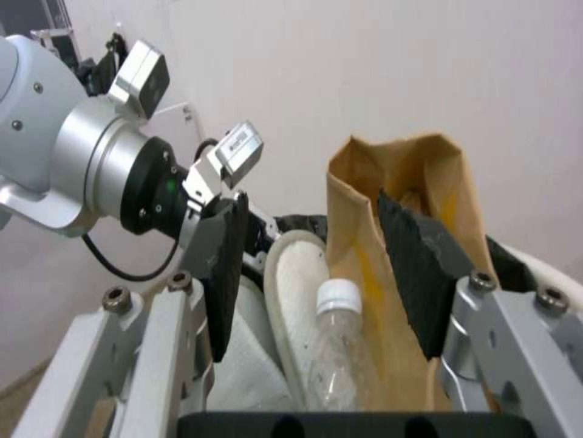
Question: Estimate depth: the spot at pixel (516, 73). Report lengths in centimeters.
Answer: 42.5 cm

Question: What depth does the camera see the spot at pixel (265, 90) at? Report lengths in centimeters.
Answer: 78.3 cm

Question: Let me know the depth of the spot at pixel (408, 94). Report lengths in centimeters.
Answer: 53.6 cm

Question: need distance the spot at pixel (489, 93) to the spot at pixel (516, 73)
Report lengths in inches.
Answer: 1.4 in

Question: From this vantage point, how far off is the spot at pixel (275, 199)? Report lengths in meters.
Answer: 0.887 m

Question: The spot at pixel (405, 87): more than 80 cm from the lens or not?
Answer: no

